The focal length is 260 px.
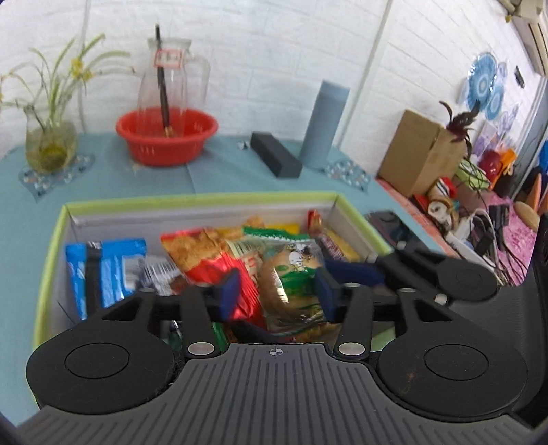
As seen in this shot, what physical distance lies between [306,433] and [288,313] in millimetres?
101

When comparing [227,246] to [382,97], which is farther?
[382,97]

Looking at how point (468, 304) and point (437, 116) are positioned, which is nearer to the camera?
point (468, 304)

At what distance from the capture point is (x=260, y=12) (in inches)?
15.57

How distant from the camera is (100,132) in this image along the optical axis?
42.7cm

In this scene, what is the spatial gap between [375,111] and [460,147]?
0.32 m

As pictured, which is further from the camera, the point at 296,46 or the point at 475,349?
the point at 296,46

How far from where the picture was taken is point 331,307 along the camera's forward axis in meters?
0.10

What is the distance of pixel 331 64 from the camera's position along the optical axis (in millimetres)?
527

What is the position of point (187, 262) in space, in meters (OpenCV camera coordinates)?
(-0.061, 0.032, 0.162)

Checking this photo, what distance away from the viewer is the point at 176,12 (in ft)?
1.11

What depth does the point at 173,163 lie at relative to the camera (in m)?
0.39

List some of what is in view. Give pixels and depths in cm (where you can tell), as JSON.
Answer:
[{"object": "green-wrapped bun packet", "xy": [290, 284], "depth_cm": 14.1}, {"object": "green box", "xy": [51, 259]}]

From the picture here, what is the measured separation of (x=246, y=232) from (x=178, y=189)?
21.7cm

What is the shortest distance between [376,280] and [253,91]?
1.598 ft

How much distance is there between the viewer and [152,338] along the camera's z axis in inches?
2.40

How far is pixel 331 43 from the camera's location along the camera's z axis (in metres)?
0.49

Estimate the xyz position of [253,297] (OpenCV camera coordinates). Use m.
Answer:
(-0.016, 0.049, 0.146)
